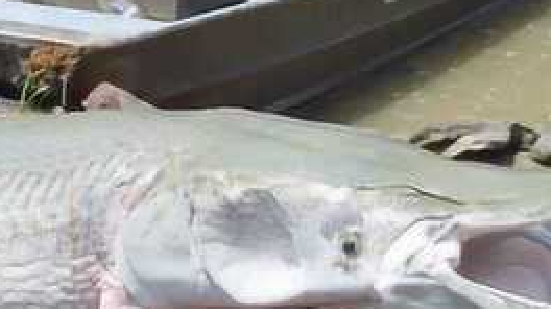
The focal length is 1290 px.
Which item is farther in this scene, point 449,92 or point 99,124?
point 449,92

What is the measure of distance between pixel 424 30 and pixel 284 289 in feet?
21.5

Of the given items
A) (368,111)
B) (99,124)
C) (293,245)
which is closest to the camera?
(293,245)

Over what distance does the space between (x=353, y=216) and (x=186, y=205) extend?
390mm

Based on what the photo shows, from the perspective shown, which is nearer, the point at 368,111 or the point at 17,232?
the point at 17,232

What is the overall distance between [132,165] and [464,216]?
2.74ft

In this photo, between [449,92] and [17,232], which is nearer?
[17,232]

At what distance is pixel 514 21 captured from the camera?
9.93 m

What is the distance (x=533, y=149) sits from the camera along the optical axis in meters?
6.60

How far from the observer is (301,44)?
7.56 metres

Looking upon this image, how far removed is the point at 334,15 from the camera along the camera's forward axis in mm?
7770

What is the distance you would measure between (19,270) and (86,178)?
266 millimetres

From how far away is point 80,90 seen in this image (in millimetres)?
5985

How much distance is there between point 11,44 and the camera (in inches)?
237

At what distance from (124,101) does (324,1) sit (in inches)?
121

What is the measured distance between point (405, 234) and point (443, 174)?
22 cm

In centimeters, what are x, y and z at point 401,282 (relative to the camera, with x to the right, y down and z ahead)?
(24, 25, 253)

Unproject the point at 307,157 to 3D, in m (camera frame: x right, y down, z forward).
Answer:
(0.07, 0.01, 2.79)

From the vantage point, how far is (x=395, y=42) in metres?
8.76

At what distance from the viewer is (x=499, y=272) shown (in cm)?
262

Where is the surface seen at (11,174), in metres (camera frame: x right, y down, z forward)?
(-0.64, 0.05, 3.10)

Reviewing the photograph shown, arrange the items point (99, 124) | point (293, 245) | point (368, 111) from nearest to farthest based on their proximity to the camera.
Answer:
point (293, 245), point (99, 124), point (368, 111)

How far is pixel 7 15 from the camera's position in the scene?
6712 millimetres
